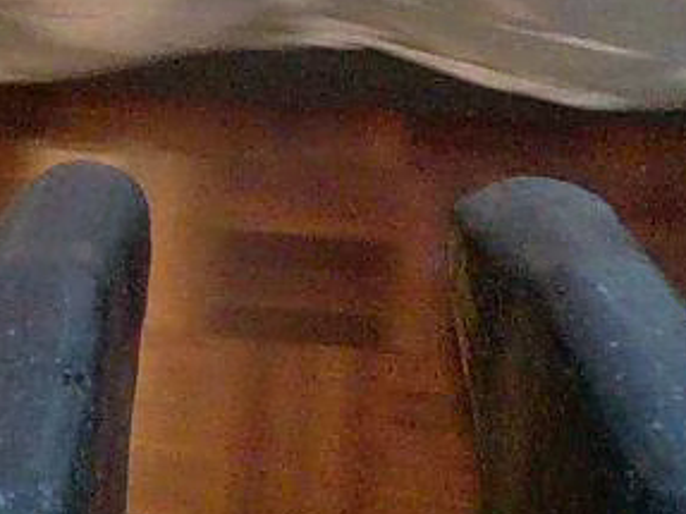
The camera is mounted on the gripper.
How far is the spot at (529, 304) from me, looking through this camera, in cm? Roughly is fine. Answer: 8
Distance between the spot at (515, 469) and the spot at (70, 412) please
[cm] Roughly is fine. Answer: 4
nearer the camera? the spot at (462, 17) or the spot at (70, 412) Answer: spot at (70, 412)
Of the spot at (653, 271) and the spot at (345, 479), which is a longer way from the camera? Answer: spot at (345, 479)
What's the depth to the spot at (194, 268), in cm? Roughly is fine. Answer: 72
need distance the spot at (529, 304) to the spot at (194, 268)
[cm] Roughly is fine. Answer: 66
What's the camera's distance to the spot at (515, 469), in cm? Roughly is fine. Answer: 9
